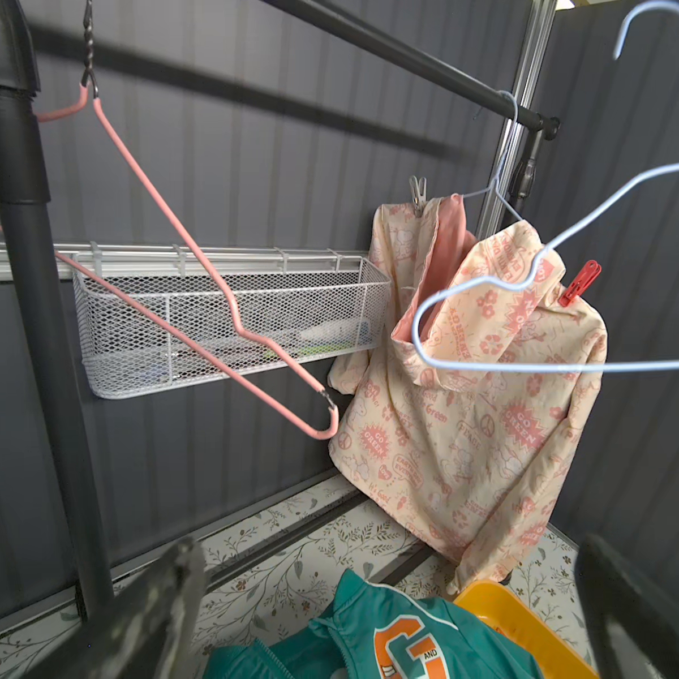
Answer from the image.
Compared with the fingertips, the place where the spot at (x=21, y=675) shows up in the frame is lower.
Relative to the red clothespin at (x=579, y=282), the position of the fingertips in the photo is lower.
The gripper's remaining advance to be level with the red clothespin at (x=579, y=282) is 35.9 centimetres.
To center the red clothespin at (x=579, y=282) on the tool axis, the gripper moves 22.5 centimetres to the right and 5.7 centimetres down.
